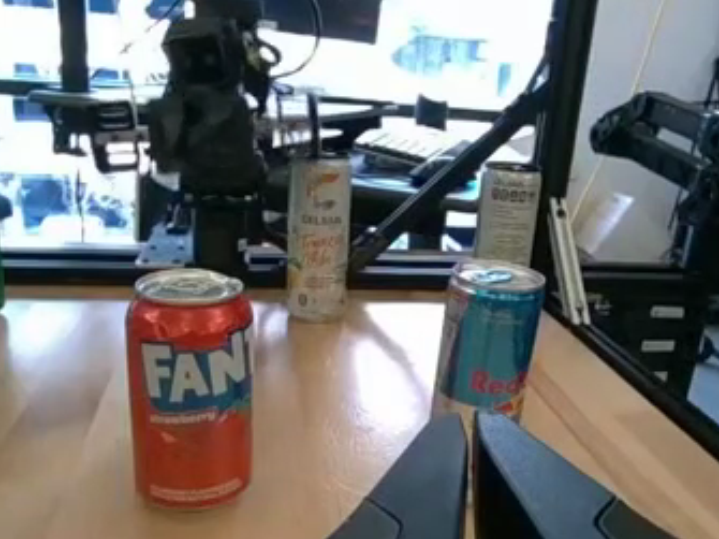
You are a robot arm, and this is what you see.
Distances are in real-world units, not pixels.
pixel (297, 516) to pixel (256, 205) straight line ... 0.427 m
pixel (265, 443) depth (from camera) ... 0.451 m
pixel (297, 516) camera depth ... 0.377 m
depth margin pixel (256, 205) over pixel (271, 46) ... 0.123 m
